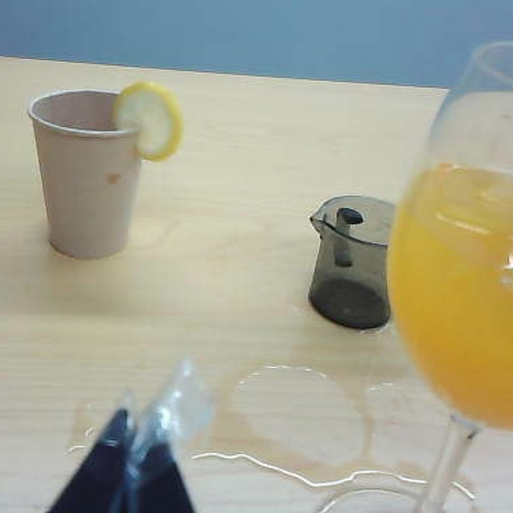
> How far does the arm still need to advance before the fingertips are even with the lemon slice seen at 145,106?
Roughly 272 millimeters
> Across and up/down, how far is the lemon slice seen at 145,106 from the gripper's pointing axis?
22 millimeters to the left / 54 millimeters down
